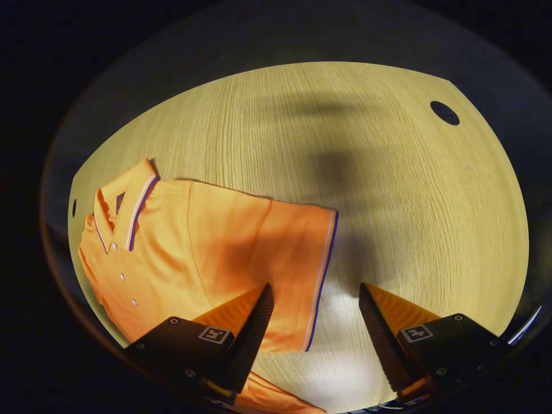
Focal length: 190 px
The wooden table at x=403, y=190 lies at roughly 14cm from the camera.
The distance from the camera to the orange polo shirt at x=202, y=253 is 16cm.
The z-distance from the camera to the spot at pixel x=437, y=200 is 13cm.
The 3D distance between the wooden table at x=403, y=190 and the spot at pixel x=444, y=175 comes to 6cm.
